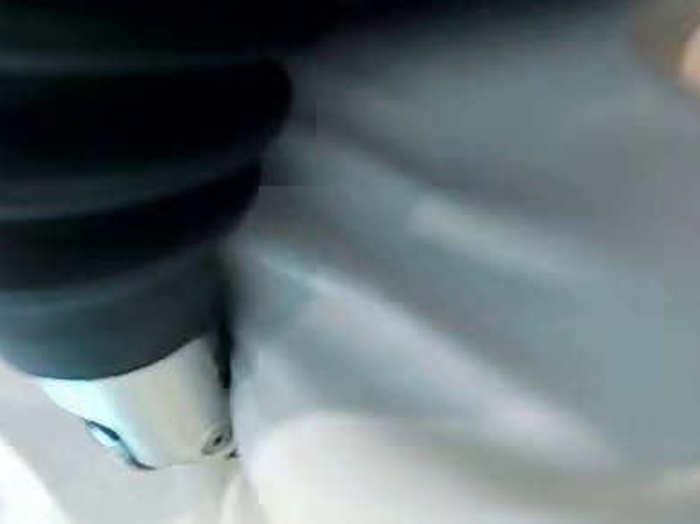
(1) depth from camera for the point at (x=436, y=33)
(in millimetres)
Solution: ~92 mm
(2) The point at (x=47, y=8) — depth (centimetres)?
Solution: ~6.3 cm
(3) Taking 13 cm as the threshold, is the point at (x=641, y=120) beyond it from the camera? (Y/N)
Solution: N
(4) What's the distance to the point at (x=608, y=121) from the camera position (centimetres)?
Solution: ~9.3 cm
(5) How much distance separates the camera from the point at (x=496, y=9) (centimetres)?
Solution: ~9.2 cm
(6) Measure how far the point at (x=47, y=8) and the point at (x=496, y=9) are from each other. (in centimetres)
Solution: ~6.3 cm
